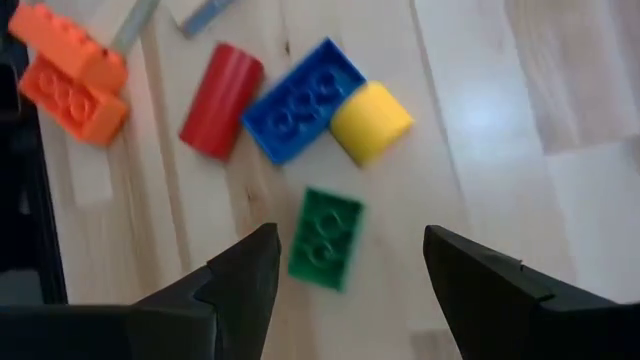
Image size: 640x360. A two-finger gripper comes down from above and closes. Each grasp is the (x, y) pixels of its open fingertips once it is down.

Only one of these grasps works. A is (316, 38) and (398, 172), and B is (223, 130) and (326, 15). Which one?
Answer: A

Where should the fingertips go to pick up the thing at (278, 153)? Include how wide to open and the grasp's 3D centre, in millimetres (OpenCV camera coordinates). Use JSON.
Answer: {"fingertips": [[277, 184], [384, 64]], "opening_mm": 89, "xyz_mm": [3, -31, 182]}

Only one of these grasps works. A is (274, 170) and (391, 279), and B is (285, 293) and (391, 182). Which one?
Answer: B

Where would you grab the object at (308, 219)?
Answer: [[285, 221], [378, 248]]

